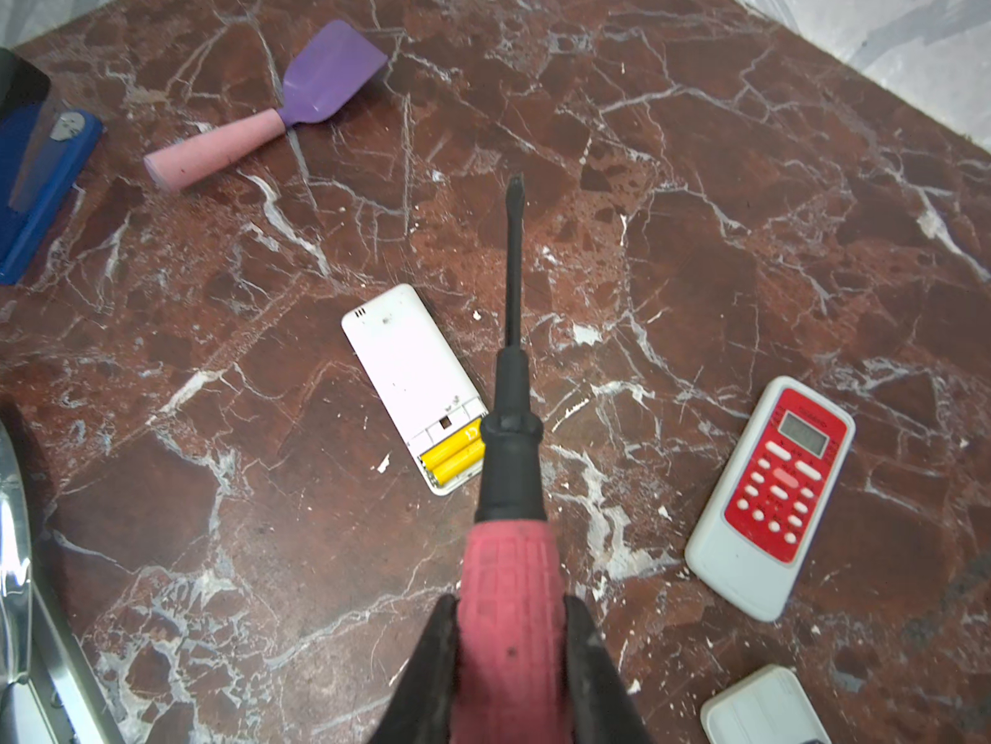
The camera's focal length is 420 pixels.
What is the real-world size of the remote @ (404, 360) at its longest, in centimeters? 12.8 cm.
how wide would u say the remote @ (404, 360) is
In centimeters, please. 5.4 cm.
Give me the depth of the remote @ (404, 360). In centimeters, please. 26.8 cm.
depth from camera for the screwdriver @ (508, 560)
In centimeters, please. 8.4 cm.
